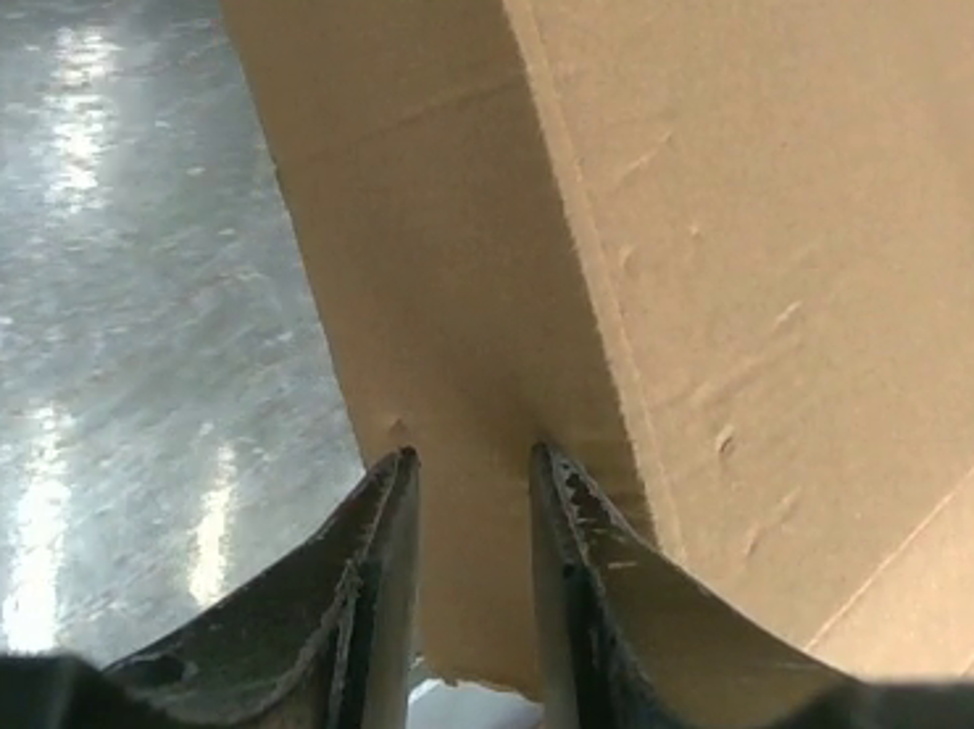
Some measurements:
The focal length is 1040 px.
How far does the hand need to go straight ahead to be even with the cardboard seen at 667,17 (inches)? About 2.1 inches along the axis.
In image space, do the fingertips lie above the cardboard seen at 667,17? No.
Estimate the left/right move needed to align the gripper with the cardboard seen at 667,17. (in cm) My estimate is 2.9 centimeters to the right.
